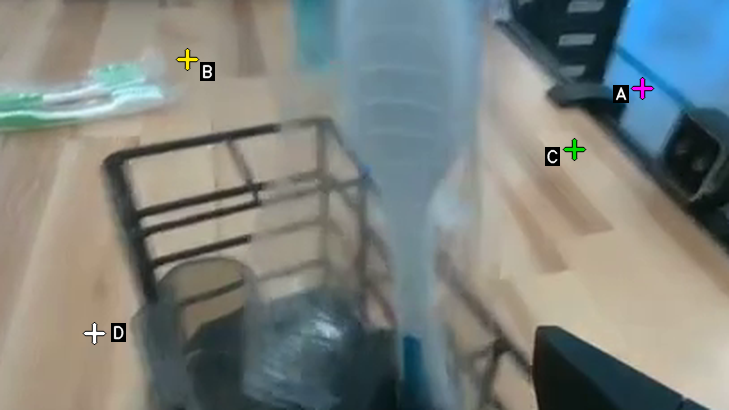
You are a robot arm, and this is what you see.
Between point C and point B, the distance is 0.311 m.
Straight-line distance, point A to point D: 2.545 m.
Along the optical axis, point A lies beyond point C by 1.987 m.
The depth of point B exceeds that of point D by 0.231 m.
